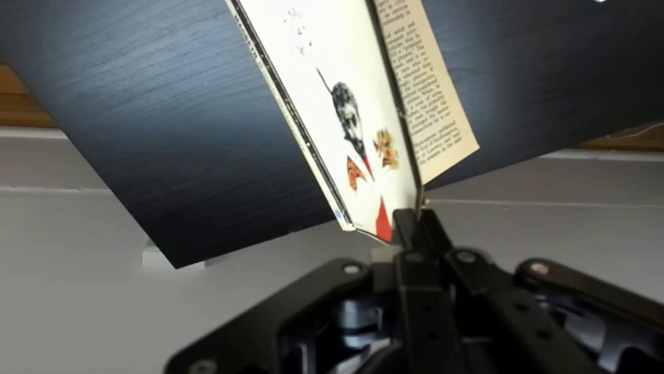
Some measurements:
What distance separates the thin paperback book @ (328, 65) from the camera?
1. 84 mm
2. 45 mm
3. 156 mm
3
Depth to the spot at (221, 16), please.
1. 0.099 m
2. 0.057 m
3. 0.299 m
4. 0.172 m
3
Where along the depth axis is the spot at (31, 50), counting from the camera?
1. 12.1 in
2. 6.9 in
1
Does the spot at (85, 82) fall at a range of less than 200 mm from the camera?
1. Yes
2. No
2
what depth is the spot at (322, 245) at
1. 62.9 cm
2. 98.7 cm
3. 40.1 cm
1
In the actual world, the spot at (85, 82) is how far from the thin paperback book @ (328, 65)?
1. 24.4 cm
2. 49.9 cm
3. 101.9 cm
1
